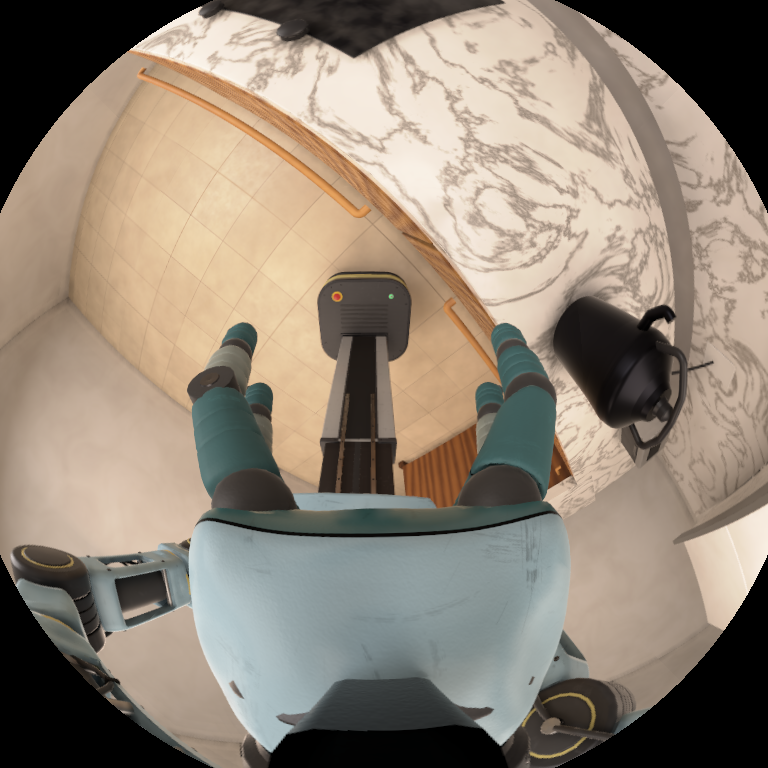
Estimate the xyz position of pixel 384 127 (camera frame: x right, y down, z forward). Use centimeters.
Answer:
(0.1, -40.4, 25.2)

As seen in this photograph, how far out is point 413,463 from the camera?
212.8cm

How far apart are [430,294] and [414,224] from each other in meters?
0.970

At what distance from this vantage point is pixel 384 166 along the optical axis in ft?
0.975

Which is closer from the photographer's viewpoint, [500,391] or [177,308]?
[500,391]

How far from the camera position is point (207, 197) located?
0.881m

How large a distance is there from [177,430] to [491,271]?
7.744ft

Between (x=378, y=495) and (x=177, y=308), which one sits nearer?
(x=378, y=495)

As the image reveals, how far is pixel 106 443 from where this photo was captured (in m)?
1.007

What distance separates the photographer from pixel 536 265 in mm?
395

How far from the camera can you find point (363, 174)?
0.343m

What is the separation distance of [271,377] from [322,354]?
0.425m

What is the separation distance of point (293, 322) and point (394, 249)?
709mm

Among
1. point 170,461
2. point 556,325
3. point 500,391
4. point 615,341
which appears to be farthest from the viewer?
point 170,461

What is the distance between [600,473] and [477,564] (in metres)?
1.601

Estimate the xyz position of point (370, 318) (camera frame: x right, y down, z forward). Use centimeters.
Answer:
(-6.3, -30.5, 115.4)

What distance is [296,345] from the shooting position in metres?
1.493

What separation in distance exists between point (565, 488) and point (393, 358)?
1.195 metres

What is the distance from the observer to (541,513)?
33 mm

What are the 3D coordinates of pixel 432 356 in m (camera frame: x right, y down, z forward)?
(0.307, -0.174, 1.578)

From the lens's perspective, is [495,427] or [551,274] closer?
[495,427]

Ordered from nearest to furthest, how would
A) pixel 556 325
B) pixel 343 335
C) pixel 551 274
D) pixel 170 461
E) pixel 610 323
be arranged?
pixel 610 323 < pixel 551 274 < pixel 556 325 < pixel 343 335 < pixel 170 461

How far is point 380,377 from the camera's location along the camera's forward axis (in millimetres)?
922
